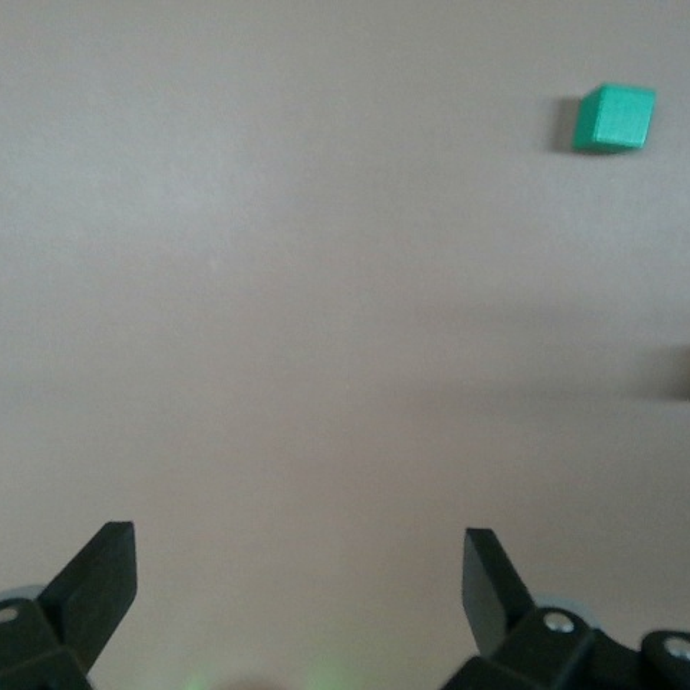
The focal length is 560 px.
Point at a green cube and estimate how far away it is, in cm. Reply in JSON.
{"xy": [613, 121], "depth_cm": 49.7}
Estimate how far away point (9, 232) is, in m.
0.584
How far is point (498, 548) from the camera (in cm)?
13.7
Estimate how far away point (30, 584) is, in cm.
66.0
